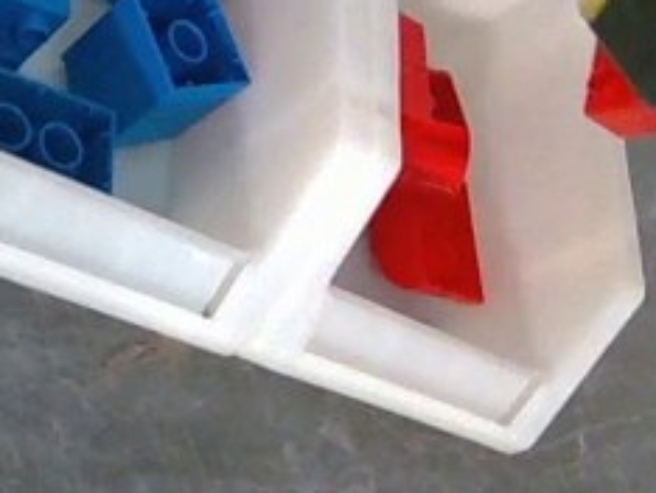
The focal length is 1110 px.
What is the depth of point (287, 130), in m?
0.300
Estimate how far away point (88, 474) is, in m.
0.297
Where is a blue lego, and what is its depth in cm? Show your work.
Pixel: (161, 63)
Opposite edges: (100, 102), (223, 14)
Size in the image = sqrt((223 - 100)^2 + (102 - 14)^2) = 151 px
Real size: about 4.4 cm
Distance from the camera = focal length * real size / size in the image = 1110 * 4.4 / 151 = 32.3 cm
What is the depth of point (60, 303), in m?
0.310
